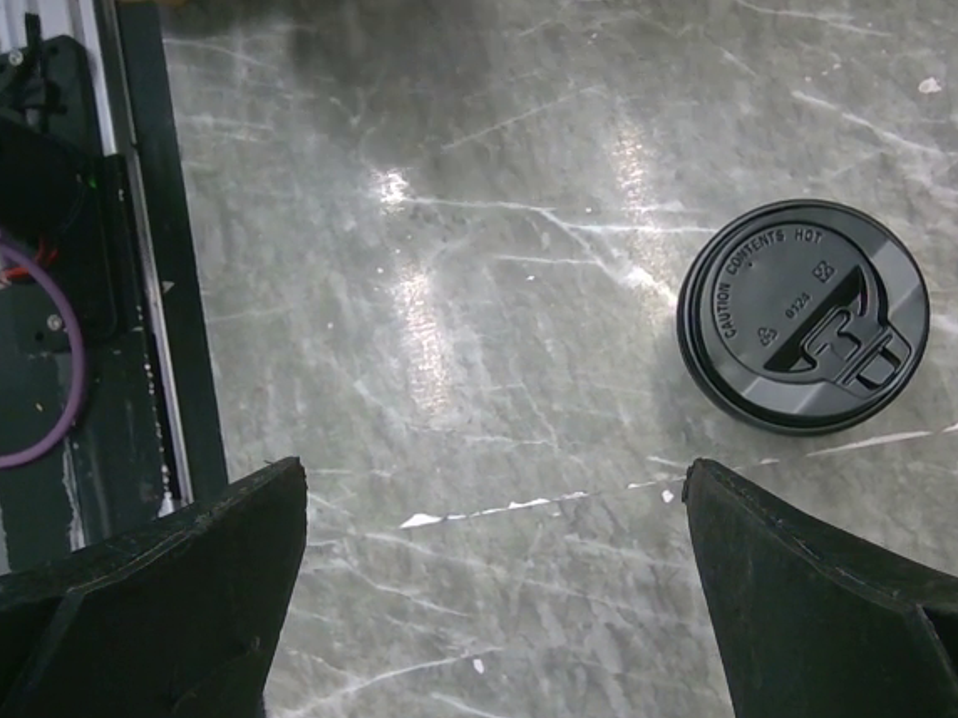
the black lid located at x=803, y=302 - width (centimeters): 9
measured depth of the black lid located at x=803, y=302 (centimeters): 24
